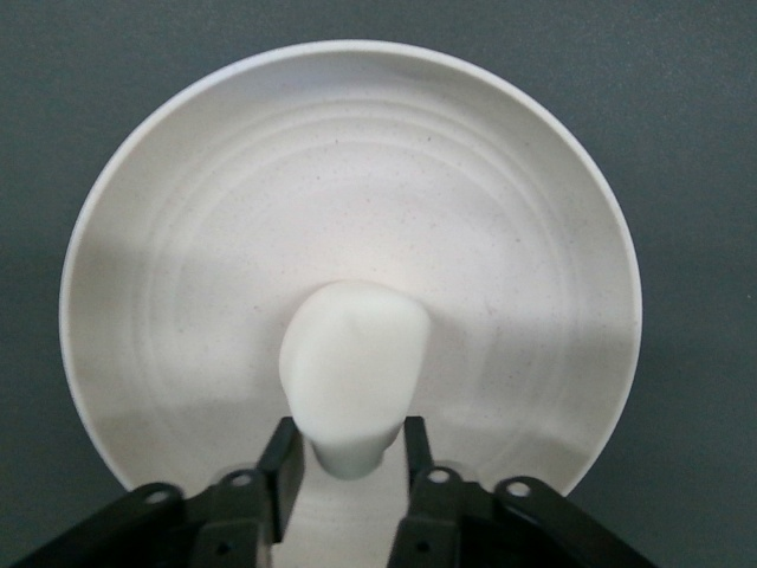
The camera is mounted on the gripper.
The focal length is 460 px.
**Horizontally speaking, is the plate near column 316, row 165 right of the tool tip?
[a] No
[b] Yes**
[a]

